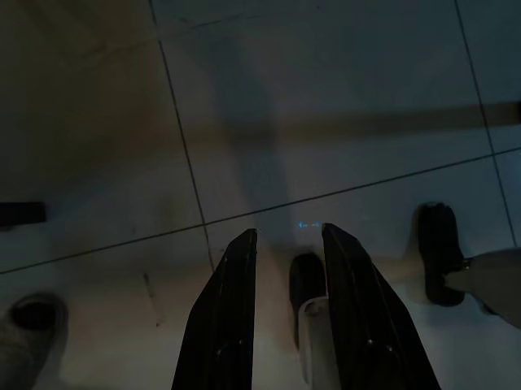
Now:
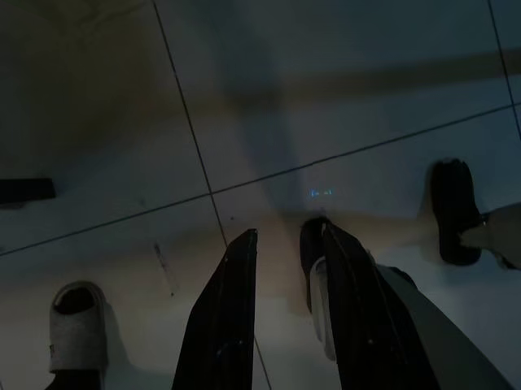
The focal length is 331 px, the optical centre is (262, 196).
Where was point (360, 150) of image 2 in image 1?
[350, 190]
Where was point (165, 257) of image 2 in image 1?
[153, 287]
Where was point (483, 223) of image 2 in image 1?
[467, 267]
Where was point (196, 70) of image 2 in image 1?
[196, 105]
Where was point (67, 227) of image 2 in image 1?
[56, 251]
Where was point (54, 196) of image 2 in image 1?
[44, 220]
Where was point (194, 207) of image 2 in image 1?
[185, 237]
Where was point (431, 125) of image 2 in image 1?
[418, 169]
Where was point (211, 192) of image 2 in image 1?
[204, 224]
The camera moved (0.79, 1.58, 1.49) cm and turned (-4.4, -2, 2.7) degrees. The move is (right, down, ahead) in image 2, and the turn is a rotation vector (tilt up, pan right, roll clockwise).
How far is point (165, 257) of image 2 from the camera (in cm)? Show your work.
Same point in image 1: (153, 287)
Lens distortion: small
Corrected for the turn = (153, 287) rotated by (4.4, 2, -2.7) degrees = (171, 264)
Shift in y = 264 − 257 = 7 px, too small to triangulate
Estimated depth ≈ 65.3 cm
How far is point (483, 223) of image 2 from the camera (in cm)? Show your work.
Same point in image 1: (467, 267)
Lens distortion: small
Corrected for the turn = (467, 267) rotated by (4.4, 2, -2.7) degrees = (483, 232)
Shift in y = 232 − 223 = 9 px, too small to triangulate
Estimated depth ≈ 54.0 cm
